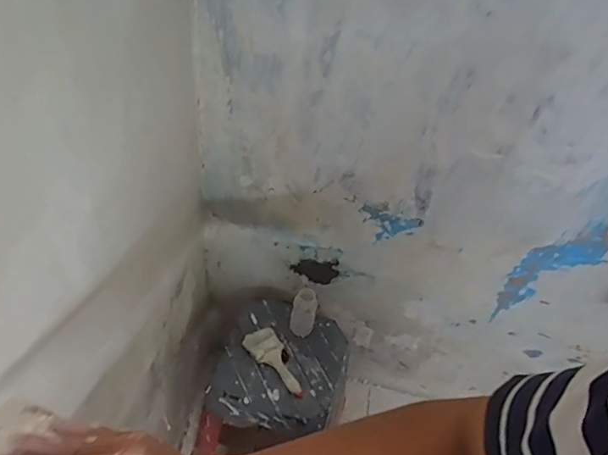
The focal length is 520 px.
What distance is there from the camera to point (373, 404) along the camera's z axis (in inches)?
62.45

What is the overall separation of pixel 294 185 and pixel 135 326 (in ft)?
1.31

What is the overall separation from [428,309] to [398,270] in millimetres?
169

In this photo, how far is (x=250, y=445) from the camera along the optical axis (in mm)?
1418

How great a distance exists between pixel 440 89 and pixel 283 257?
541 mm

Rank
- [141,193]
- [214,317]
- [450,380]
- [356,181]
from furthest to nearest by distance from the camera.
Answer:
[450,380]
[214,317]
[356,181]
[141,193]

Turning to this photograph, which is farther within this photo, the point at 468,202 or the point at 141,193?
the point at 468,202

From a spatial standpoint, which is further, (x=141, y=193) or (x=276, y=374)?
(x=276, y=374)

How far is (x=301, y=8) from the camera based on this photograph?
0.76 m

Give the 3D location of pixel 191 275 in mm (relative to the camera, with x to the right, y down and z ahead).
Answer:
(-245, 105, 1133)

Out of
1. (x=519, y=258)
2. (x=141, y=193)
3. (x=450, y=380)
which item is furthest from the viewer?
(x=450, y=380)

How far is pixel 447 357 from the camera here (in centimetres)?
142.1

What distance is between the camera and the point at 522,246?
1.08 meters

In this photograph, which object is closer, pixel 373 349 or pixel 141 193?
pixel 141 193

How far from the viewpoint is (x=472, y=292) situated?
47.84 inches

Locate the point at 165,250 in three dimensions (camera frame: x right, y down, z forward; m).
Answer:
(-0.251, 0.041, 0.939)

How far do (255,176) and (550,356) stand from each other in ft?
2.95

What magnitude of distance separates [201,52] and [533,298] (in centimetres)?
89.0

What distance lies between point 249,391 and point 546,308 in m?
0.70

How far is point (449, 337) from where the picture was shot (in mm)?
1356

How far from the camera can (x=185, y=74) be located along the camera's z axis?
861mm

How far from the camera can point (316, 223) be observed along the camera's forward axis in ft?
3.62

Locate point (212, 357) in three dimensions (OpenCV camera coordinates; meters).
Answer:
(-0.241, 0.344, 1.378)
